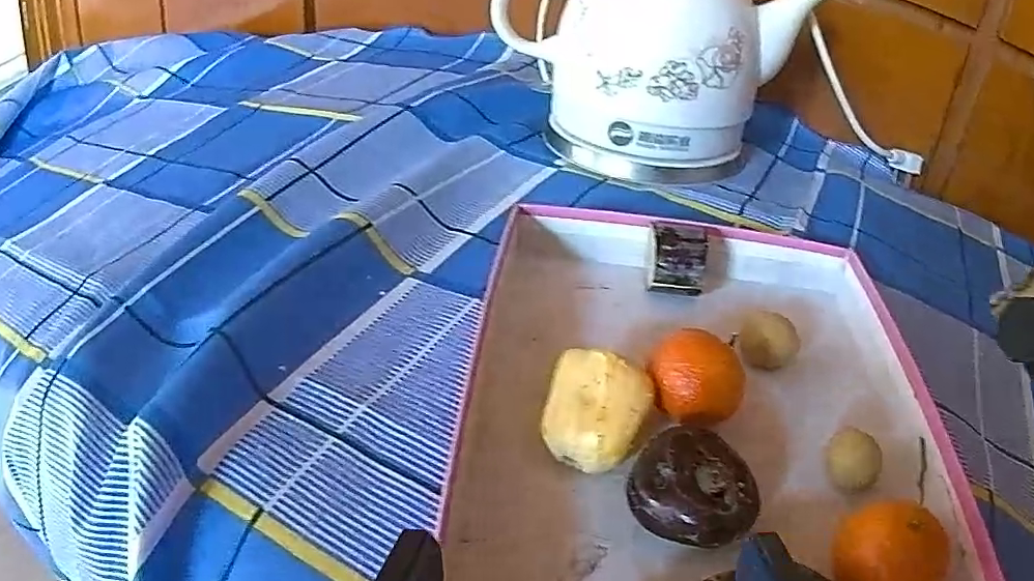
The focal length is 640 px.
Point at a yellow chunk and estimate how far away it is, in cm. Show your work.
Position in the image: (595, 410)
Edge pixels: (582, 471), (613, 352)
Size in the image = √((613 − 582)² + (471 − 352)²) = 123 px
Real size ≈ 4.5 cm
Depth = focal length × real size ÷ size in the image = 640 × 4.5 ÷ 123 = 23.4 cm
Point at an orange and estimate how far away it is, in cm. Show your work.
Position in the image: (696, 376)
Edge pixels: (650, 376), (745, 376)
Size in the image = 745 − 650 = 95 px
Real size ≈ 3.7 cm
Depth = focal length × real size ÷ size in the image = 640 × 3.7 ÷ 95 = 24.9 cm
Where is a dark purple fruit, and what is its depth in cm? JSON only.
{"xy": [693, 485], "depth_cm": 20.5}
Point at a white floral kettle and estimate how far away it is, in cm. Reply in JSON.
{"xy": [655, 58], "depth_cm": 37.1}
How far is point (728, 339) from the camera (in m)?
0.302
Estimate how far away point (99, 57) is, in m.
0.539
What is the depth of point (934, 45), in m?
0.452
